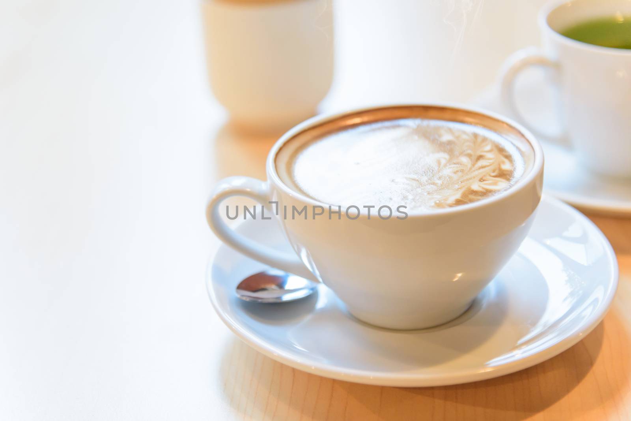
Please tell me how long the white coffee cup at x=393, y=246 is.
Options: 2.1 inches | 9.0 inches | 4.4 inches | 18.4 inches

4.4 inches

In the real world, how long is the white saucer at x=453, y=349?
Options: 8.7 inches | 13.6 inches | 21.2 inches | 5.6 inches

5.6 inches

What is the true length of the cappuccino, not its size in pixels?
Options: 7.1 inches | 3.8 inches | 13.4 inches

3.8 inches

